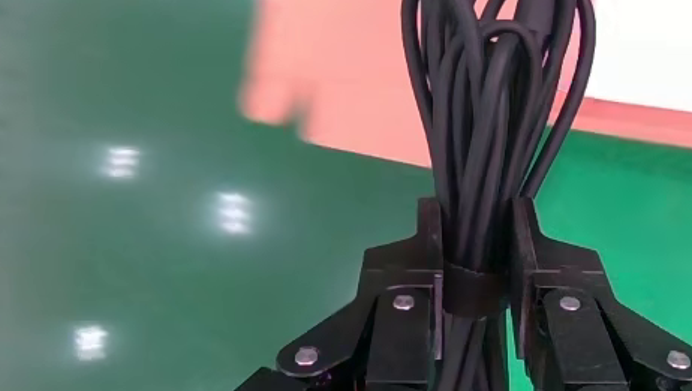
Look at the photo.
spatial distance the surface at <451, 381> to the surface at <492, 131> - 61 millimetres.
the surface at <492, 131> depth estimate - 148 millimetres.
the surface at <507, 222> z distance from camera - 156 millimetres.
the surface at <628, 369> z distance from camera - 105 millimetres.
